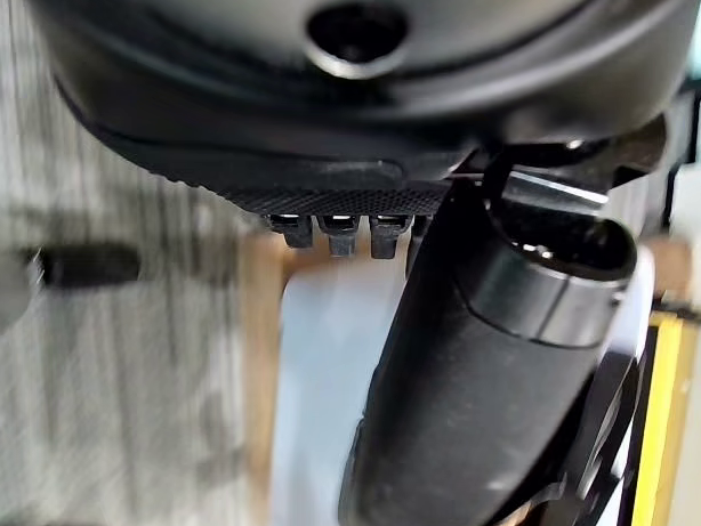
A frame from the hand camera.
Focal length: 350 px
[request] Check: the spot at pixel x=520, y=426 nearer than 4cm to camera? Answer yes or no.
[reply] no
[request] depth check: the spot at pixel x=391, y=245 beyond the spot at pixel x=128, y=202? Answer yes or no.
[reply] no
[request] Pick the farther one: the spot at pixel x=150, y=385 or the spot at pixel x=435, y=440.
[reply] the spot at pixel x=150, y=385
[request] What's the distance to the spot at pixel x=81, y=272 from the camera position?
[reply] 50.3cm
